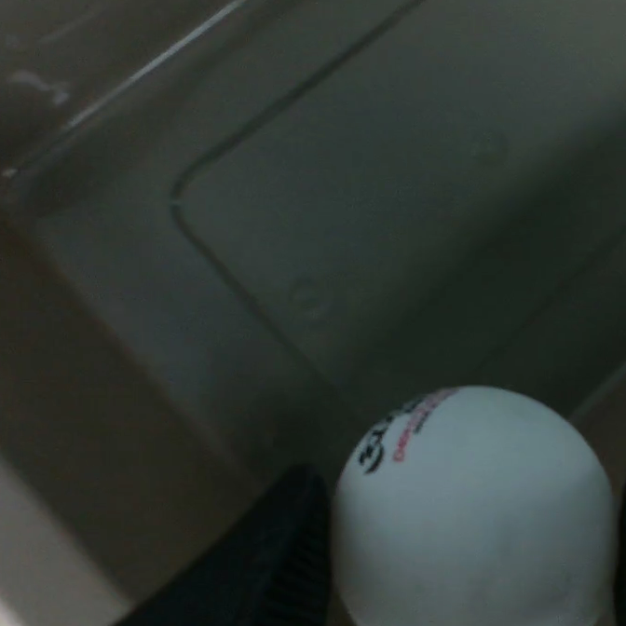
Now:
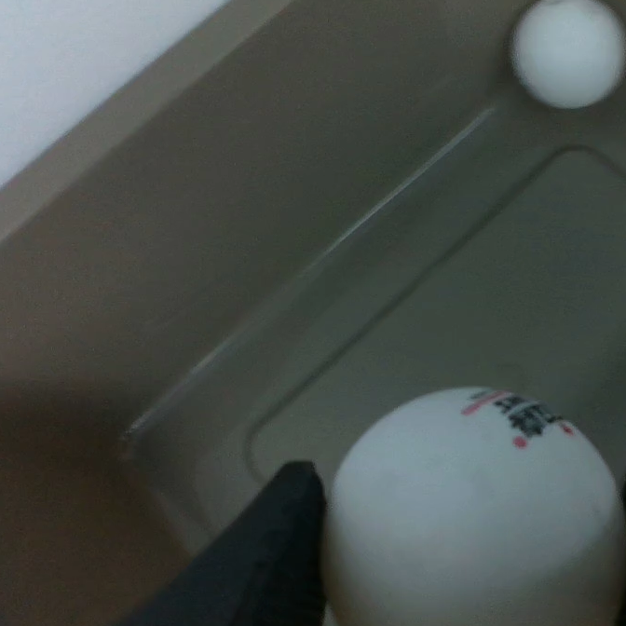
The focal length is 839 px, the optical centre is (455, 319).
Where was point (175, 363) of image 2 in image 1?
[72, 87]
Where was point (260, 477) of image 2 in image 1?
[199, 236]
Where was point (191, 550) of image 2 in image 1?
[115, 318]
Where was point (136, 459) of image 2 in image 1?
[25, 206]
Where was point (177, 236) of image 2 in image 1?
out of view
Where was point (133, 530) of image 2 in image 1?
[37, 291]
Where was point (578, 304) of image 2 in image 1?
[560, 70]
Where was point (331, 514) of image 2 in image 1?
on the gripper
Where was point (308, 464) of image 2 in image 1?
on the gripper
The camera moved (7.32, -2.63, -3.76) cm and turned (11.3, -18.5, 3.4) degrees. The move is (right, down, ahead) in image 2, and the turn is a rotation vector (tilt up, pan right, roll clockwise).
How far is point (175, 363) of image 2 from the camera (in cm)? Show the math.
Same point in image 1: (72, 87)
Lens distortion: small
With the camera's turn undone = (72, 87) rotated by (-11.3, 18.5, -3.4) degrees = (367, 284)
Shift in x = 367 - 175 = 192 px
Pixels from centre = 367 - 455 = -88 px
Depth = (focal length * move right - pixels from centre * move ahead) / shift = (839 * 7.32 - (-88) * (-3.76)) / 192 = (6141.48 - 330.88) / 192 = 5810.6 / 192 = 30.3 cm
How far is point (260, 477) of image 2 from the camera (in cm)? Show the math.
Same point in image 1: (199, 236)
Lens distortion: small
With the camera's turn undone = (199, 236) rotated by (-11.3, 18.5, -3.4) degrees = (479, 410)
Shift in x = 479 - 260 = 219 px
Pixels from centre = 479 - 455 = 24 px
Depth = (focal length * move right - pixels from centre * move ahead) / shift = (839 * 7.32 - 24 * (-3.76)) / 219 = (6141.48 - (-90.24)) / 219 = 6231.72 / 219 = 28.5 cm
